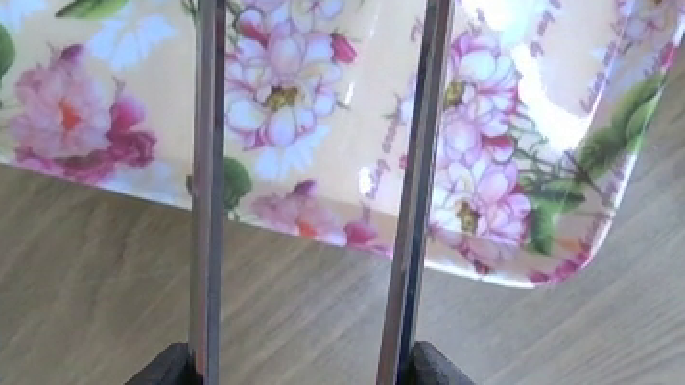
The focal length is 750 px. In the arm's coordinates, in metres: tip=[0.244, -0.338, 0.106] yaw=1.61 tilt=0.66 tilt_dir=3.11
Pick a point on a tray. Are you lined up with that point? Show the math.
Tray: pixel (43, 35)
Spot straight below the gripper: (286, 260)
Gap right in the image ≈ -0.070 m
Gap up in the image ≈ 0.070 m
Image right, in the arm's axes = (cos(yaw), sin(yaw)) = (cos(1.61), sin(1.61)) = (-0.039, 0.999)
Image up, in the arm's axes = (-sin(yaw), cos(yaw)) = (-0.999, -0.039)
Move = gap right × image right + gap up × image up = -0.070 × (-0.039, 0.999) + 0.070 × (-0.999, -0.039) = (-0.067, -0.073) m
Target = tip + move = (0.244, -0.338) + (-0.067, -0.073) = (0.177, -0.411) m
Distance to move = √((-0.067)² + (-0.073)²) = 0.099 m
Lined up (within 0.02 m)? 0.099 ≥ 0.02, so no
